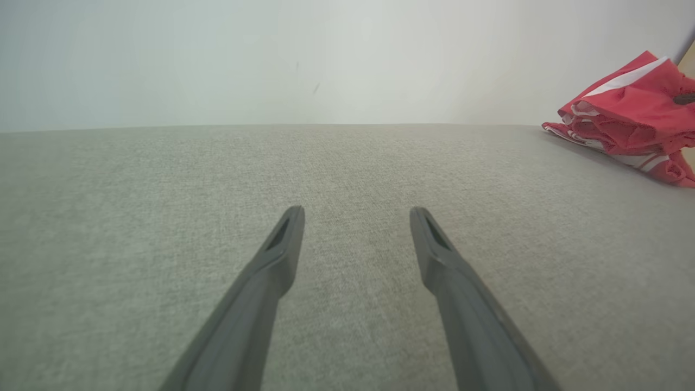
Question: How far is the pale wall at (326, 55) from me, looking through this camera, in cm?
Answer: around 42.3 centimeters

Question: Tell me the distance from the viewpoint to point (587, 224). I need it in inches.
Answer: around 6.9 inches

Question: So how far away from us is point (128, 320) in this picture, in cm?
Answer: around 8.4 centimeters

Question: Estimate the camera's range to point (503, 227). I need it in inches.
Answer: around 6.2 inches

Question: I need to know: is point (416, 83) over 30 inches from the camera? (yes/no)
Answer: no

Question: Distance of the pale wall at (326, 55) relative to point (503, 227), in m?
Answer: around 0.378 meters

